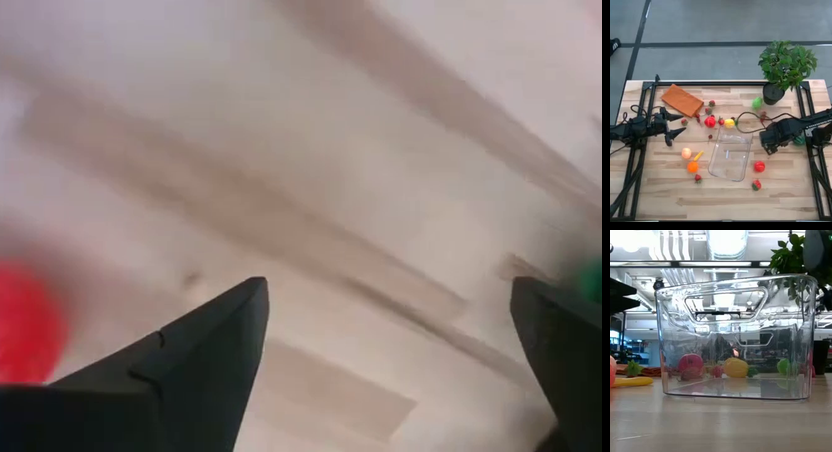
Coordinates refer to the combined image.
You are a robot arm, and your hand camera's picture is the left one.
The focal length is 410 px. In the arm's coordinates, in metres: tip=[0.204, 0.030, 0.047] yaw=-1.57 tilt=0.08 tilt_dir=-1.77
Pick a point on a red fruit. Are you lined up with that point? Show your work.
Red fruit: at (9, 322)
Going straight down, the gripper lands at: (377, 217)
Offset right in the image ≈ -0.120 m
Offset up in the image ≈ -0.017 m
Image right, in the arm's axes = (cos(yaw), sin(yaw)) = (cos(-1.57), sin(-1.57)) = (0.001, -1.000)
Image up, in the arm's axes = (-sin(yaw), cos(yaw)) = (1.000, 0.001)
Move = offset right * image right + offset up * image up = -0.120 * (0.001, -1.000) + (-0.017) * (1.000, 0.001) = (-0.017, 0.120) m
New position = tip + move = (0.204, 0.030) + (-0.017, 0.120) = (0.187, 0.150) m
Distance to move = sqrt((-0.017)^2 + 0.120^2) = 0.121 m
Lined up (within 0.02 m)? 0.121 >= 0.02, so no
